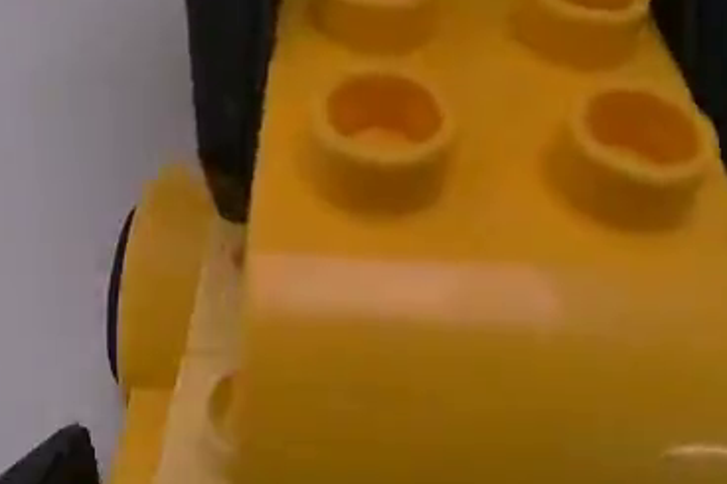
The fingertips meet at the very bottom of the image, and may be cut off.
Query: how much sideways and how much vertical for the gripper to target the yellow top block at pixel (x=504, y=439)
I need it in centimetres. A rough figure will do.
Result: The offset is 1cm to the right and 4cm up.
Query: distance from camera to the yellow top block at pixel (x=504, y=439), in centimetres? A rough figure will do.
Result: It's about 4cm away.
